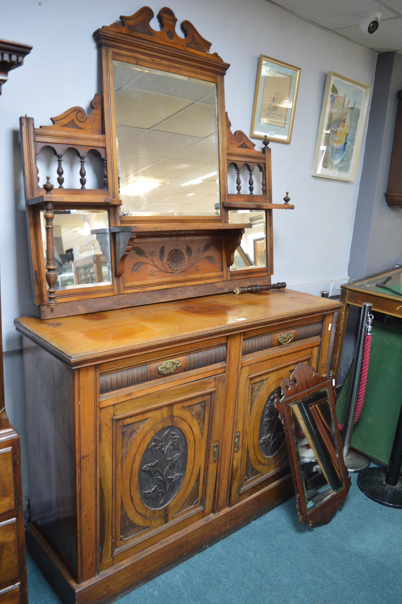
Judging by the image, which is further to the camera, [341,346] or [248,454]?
[341,346]

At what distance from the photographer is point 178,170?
6.59ft

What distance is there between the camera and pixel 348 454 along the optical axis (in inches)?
109

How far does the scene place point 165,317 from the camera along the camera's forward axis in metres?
1.78

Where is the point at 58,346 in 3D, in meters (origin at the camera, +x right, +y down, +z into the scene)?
(-0.46, 0.15, 1.37)

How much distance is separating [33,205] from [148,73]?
31.5 inches

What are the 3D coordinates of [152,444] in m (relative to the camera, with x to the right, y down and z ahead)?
(-0.19, 0.56, 1.64)

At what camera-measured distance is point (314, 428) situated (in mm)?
2098

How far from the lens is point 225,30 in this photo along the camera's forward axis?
7.16 ft

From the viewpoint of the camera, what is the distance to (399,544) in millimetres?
2072

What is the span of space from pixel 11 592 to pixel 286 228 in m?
2.35

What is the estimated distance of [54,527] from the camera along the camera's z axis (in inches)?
66.0

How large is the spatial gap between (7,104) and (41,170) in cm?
26

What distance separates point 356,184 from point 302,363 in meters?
1.78

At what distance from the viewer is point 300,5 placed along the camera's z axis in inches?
92.1

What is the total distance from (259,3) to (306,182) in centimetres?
106

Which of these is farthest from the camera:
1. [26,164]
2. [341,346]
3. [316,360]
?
[341,346]

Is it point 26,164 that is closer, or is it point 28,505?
point 26,164

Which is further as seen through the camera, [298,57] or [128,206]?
[298,57]

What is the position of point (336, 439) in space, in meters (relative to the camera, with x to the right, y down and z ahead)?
(0.71, 0.73, 2.22)

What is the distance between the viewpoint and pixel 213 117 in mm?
2119

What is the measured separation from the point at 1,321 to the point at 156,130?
41.9 inches

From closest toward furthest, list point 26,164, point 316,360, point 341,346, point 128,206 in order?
point 26,164
point 128,206
point 316,360
point 341,346
